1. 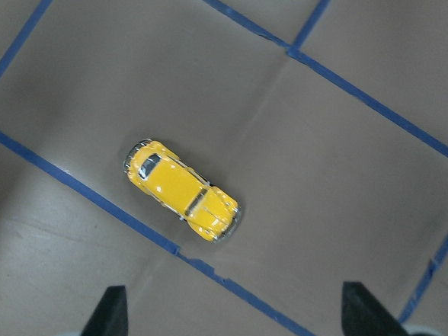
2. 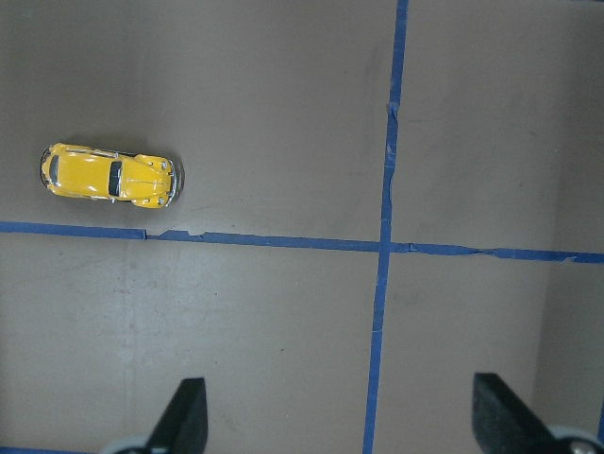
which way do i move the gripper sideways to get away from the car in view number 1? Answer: right
